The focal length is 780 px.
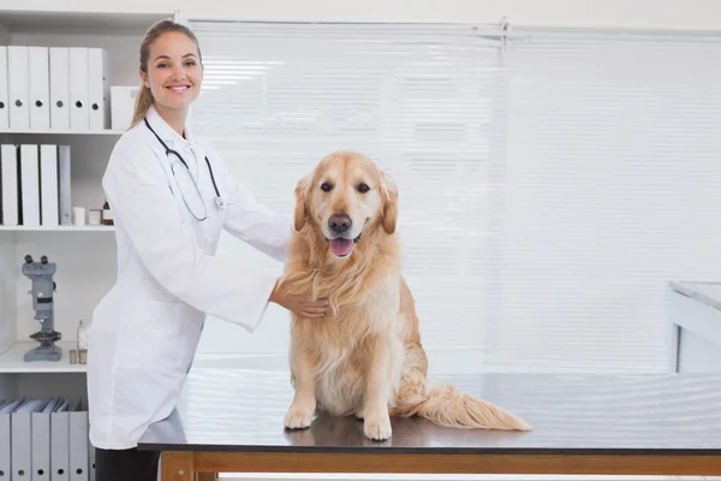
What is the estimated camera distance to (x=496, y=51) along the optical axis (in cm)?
360

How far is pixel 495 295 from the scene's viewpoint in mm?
3693

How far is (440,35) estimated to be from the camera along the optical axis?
358 cm

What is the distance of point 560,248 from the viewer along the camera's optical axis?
12.1ft

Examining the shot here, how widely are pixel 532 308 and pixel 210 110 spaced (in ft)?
5.85

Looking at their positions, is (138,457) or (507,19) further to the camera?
(507,19)

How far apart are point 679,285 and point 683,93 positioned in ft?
3.01

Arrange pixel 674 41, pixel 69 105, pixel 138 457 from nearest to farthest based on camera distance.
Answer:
1. pixel 138 457
2. pixel 69 105
3. pixel 674 41

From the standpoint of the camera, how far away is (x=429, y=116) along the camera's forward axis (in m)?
3.65

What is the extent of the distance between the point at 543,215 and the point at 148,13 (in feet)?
6.48

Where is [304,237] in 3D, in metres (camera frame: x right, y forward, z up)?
(-0.12, 1.66, 0.01)

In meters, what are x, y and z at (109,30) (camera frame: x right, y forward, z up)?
(-1.09, 3.38, 0.91)

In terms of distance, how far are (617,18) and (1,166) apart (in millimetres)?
2731

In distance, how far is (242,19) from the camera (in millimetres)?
3459

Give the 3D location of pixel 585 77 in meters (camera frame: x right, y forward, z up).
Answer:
(1.06, 3.66, 0.77)

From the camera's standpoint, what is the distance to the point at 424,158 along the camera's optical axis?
3.67 metres

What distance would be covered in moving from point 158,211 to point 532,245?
7.62 ft

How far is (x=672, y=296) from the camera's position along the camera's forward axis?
369 cm

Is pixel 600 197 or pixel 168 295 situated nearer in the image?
pixel 168 295

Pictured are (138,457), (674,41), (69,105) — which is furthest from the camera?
(674,41)

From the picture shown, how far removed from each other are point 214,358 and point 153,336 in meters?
1.83

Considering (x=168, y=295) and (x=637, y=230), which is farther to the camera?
(x=637, y=230)

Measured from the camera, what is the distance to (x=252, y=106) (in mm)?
3625
